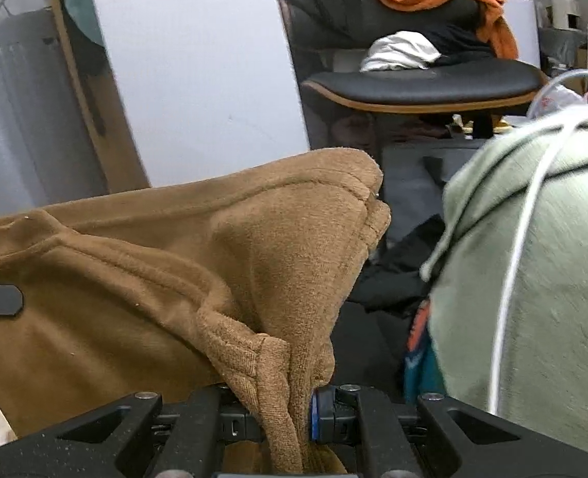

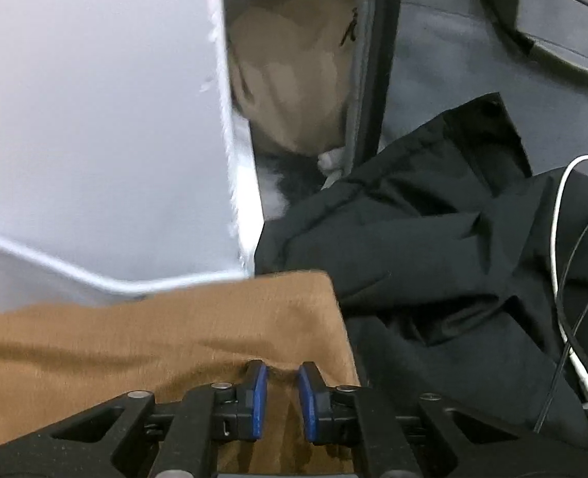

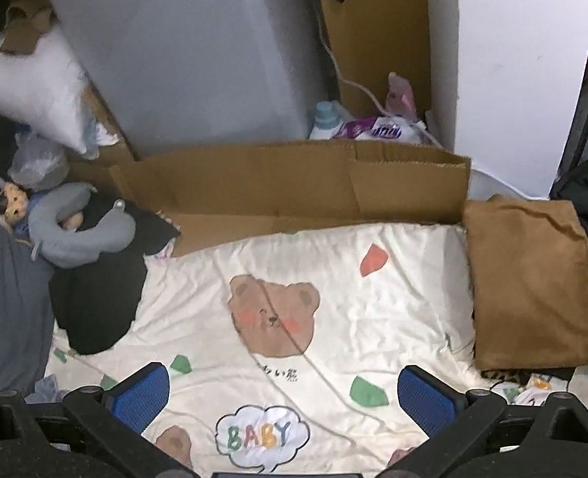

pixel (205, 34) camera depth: 0.64 meters
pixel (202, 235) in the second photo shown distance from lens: 0.18 meters
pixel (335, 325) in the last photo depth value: 0.71 meters
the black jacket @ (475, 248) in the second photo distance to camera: 0.21 meters
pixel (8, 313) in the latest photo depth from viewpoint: 0.71 meters
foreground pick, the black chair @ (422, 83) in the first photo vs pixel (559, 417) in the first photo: pixel (559, 417) in the first photo
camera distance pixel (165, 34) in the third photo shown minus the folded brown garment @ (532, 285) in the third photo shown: 0.09 meters
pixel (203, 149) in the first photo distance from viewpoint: 0.51 meters
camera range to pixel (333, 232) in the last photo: 0.85 meters
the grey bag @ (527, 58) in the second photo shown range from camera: 0.27 meters
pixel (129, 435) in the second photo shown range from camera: 0.06 meters
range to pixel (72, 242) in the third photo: 0.80 meters
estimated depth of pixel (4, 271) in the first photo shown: 0.14 meters
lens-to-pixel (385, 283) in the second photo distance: 0.21 meters
